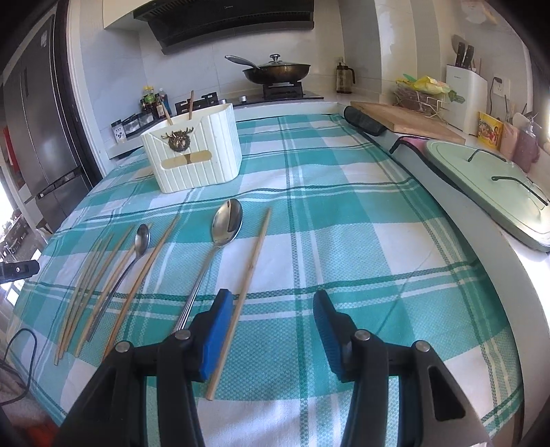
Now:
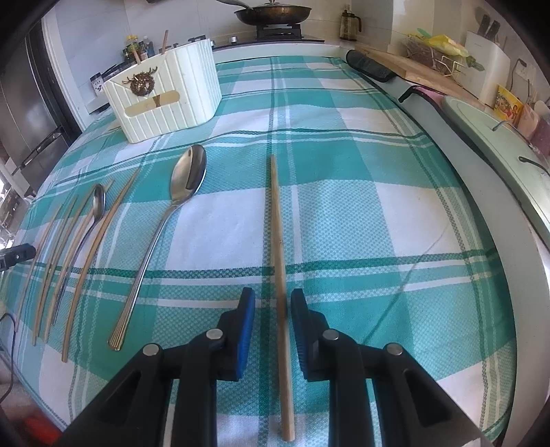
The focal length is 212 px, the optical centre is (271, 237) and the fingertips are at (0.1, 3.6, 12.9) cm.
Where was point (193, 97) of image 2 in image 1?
[223, 157]
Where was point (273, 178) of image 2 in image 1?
[295, 226]
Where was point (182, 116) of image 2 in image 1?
[212, 173]
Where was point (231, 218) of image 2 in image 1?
[266, 256]
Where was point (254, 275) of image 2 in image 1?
[289, 294]
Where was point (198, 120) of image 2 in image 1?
[226, 178]
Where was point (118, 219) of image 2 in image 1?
[165, 255]
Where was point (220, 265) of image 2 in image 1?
[261, 289]
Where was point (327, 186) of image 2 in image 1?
[337, 229]
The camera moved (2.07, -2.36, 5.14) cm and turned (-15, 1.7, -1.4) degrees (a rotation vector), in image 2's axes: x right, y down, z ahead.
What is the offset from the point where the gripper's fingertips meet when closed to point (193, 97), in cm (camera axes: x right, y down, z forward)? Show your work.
In image 1: (223, 157)
Lens distortion: too large to triangulate
Depth by eye ≈ 22.3 cm
Right of the camera ≈ -10.5 cm
Down from the camera ≈ -18.8 cm
Offset = (right, down, depth) − fingertips = (-10.5, -18.8, 22.3) − (0.1, 3.6, 12.9) = (-10.6, -22.4, 9.4) cm
Is that point where the fingertips would close? no
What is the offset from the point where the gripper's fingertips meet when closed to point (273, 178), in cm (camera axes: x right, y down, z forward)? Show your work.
In image 1: (295, 226)
Lens distortion: small
With the camera's turn undone = (295, 226) rotated by (15, -1.7, 1.4) degrees = (291, 169)
Shift in x = 291 − 273 = 18 px
Pixels from centre = 291 − 271 = 20 px
Depth = (focal length × move right − pixels from centre × move ahead) / shift = (212 × 2.07 − 20 × 5.14) / 18 = (438.84 − 102.8) / 18 = 336.04 / 18 = 18.7 cm
Right of the camera ≈ 0.2 cm
Down from the camera ≈ -5.4 cm
Offset = (right, down, depth) − fingertips = (0.2, -5.4, 18.7) − (0.1, 3.6, 12.9) = (0.1, -9.0, 5.8) cm
Is that point where the fingertips would close? no
